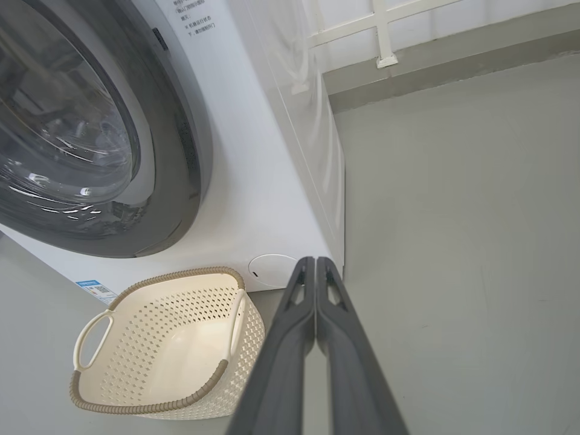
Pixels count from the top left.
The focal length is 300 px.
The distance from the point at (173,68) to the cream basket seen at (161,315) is 46.8 centimeters.
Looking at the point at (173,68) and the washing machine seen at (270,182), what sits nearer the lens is the point at (173,68).
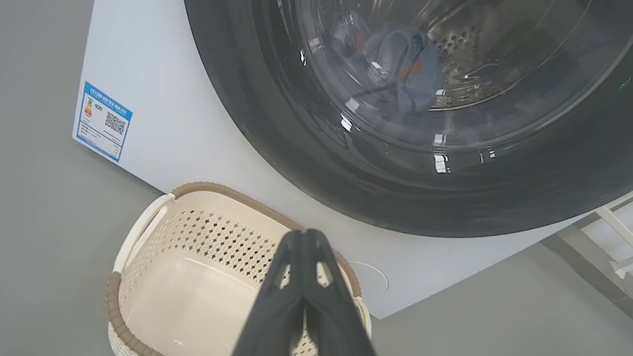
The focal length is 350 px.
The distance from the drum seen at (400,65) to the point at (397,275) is 30.6 centimeters.
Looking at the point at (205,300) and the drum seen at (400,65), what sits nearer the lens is the drum seen at (400,65).
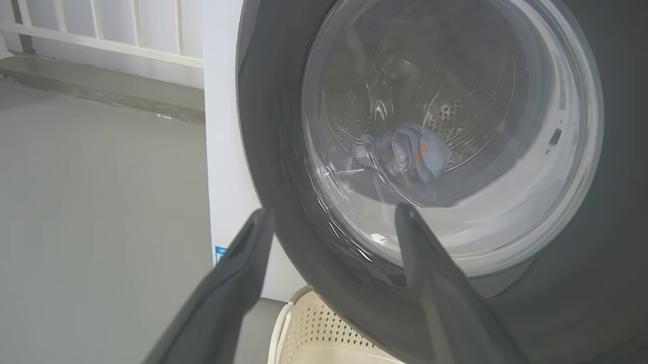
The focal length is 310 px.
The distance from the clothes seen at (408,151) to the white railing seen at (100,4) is 129.3 centimeters.
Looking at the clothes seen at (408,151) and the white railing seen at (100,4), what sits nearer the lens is the clothes.
